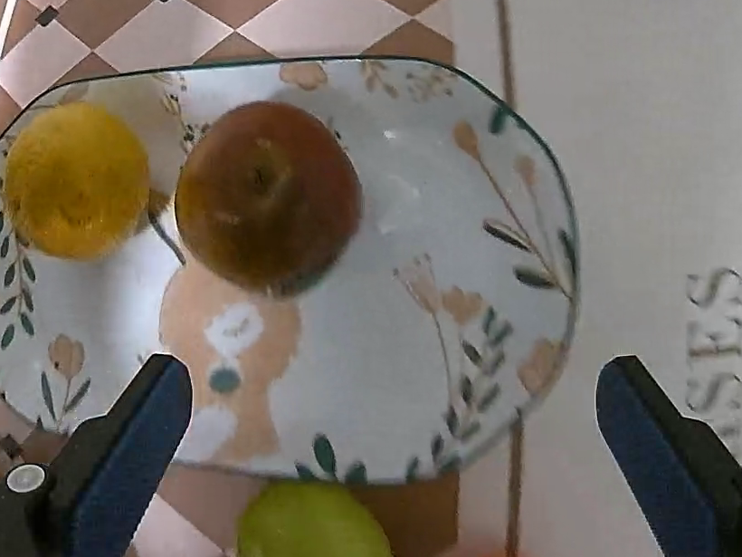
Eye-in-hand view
1. If the camera photo were rotated 360 degrees, which side of the yellow fruit at 76,176 would the brown fruit at 267,196 appear on: left or right?
Right
2. If the robot visits the brown fruit at 267,196 first and then the yellow fruit at 76,176, which way does it travel between them, right or left?
Left
3. If a camera's view just spans the oval plate at 393,371, would the yellow fruit at 76,176 at that same distance fit inside it too?
Yes
4. If a lid made to fit the oval plate at 393,371 were put over the brown fruit at 267,196, would it be too small?
No
